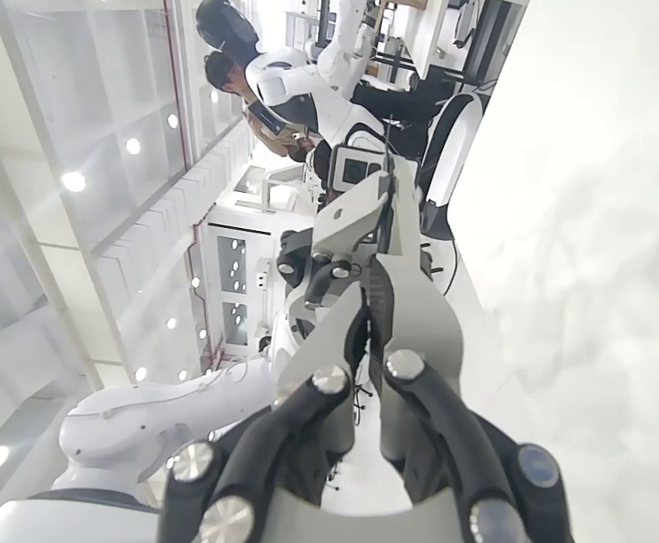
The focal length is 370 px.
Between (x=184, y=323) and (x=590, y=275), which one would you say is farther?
(x=184, y=323)

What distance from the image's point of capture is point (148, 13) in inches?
188.06

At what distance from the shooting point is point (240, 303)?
20.085 feet

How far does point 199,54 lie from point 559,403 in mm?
6553

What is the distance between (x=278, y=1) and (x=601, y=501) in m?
6.38

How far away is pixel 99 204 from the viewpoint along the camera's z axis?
187.42 inches

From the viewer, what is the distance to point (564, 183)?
263 mm

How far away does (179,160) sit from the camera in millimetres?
5977

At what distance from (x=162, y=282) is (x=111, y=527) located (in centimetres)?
583.5

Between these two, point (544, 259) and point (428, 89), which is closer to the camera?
point (544, 259)

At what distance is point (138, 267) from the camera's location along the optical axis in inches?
200.88

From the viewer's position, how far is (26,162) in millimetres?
3600

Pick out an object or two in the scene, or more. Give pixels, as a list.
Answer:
- zip tie [387, 155]

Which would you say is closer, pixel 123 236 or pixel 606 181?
pixel 606 181

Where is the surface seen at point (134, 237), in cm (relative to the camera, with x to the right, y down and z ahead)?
(-246.3, -42.6, 492.8)

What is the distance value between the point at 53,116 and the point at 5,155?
679 millimetres

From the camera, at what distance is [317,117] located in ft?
5.10

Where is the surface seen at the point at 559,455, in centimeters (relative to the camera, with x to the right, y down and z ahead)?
(16.0, 12.7, 21.6)
